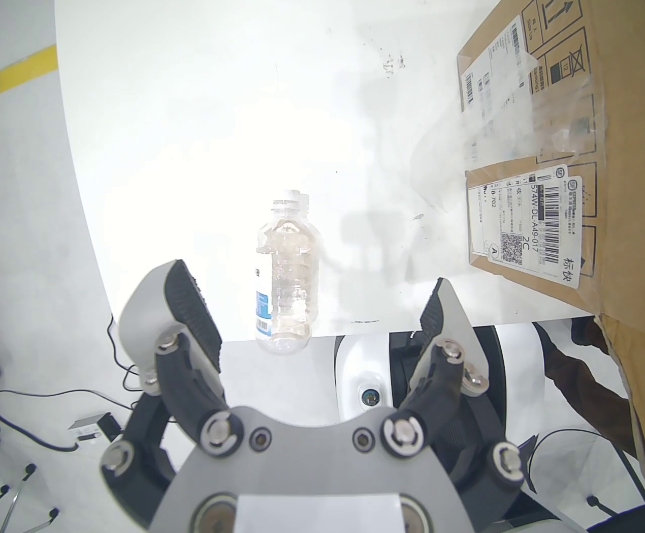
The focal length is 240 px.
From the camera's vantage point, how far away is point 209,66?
267 mm

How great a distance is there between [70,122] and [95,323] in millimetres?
1124

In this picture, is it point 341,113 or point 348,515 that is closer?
point 348,515

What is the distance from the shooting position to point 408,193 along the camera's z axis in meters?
0.287

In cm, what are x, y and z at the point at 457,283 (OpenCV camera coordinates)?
(16.9, 2.1, 30.5)

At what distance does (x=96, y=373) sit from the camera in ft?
3.530

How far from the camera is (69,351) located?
1.060 meters

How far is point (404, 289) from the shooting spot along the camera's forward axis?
12.18 inches

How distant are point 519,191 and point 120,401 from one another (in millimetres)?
1645

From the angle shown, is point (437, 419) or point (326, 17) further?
point (326, 17)

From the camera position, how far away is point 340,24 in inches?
9.96

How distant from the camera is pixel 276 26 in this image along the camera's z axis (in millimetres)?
257

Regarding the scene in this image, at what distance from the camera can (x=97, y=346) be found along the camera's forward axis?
105.0 centimetres

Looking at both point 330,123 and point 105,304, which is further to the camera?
point 105,304

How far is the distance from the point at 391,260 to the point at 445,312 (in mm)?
200

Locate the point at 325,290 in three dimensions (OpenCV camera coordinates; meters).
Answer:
(0.004, 0.031, 0.312)

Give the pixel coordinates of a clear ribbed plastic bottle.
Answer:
(285, 283)

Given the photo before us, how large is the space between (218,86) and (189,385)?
0.329 meters
